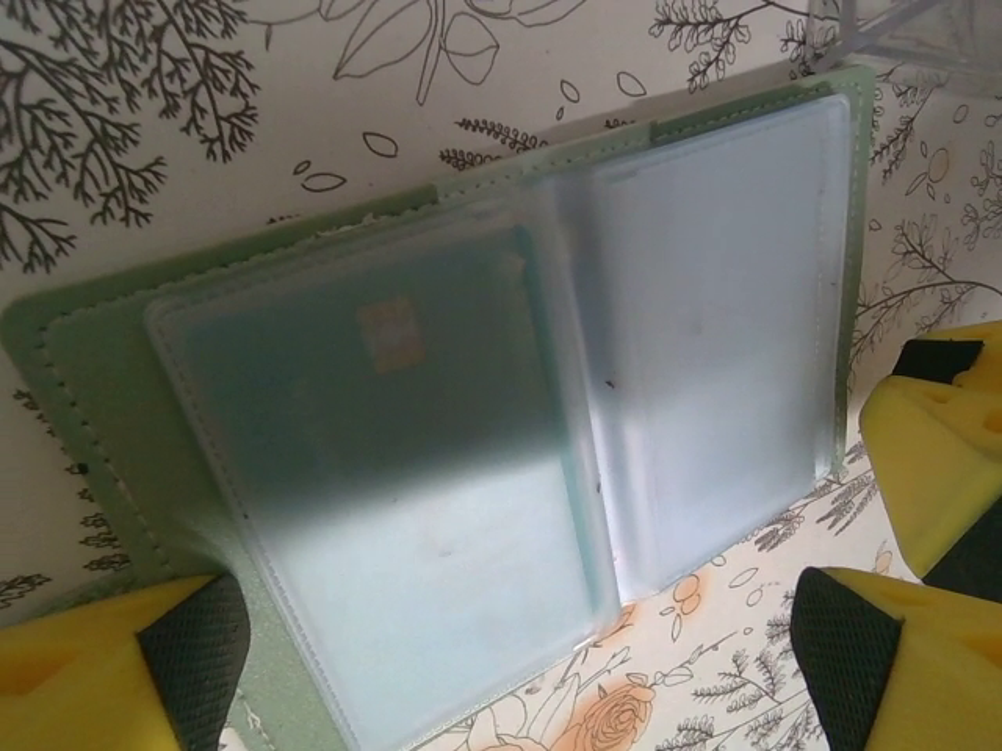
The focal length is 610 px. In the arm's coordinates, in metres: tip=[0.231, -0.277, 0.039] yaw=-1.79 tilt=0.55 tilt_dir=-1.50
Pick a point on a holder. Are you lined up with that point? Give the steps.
Holder: pixel (472, 440)
Where the gripper would land: (457, 535)
Offset right in the image ≈ 0.003 m
Offset up in the image ≈ 0.018 m
Image right, in the arm's axes = (cos(yaw), sin(yaw)) = (cos(-1.79), sin(-1.79)) = (-0.217, -0.976)
Image up, in the arm's axes = (-sin(yaw), cos(yaw)) = (0.976, -0.217)
Move = offset right * image right + offset up * image up = 0.003 * (-0.217, -0.976) + 0.018 * (0.976, -0.217) = (0.017, -0.007) m
New position = tip + move = (0.231, -0.277) + (0.017, -0.007) = (0.248, -0.284) m
Length of the move = sqrt(0.017^2 + (-0.007)^2) = 0.018 m
Lined up (within 0.02 m)? 0.018 < 0.02, so yes
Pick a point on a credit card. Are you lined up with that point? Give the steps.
Credit card: pixel (409, 424)
Where the gripper would land: (457, 535)
Offset right in the image ≈ -0.008 m
Offset up in the image ≈ 0.024 m
Image right, in the arm's axes = (cos(yaw), sin(yaw)) = (cos(-1.79), sin(-1.79)) = (-0.217, -0.976)
Image up, in the arm's axes = (-sin(yaw), cos(yaw)) = (0.976, -0.217)
Move = offset right * image right + offset up * image up = -0.008 * (-0.217, -0.976) + 0.024 * (0.976, -0.217) = (0.025, 0.003) m
New position = tip + move = (0.231, -0.277) + (0.025, 0.003) = (0.256, -0.274) m
Length of the move = sqrt(0.025^2 + 0.003^2) = 0.025 m
Lined up (within 0.02 m)? 0.025 >= 0.02, so no
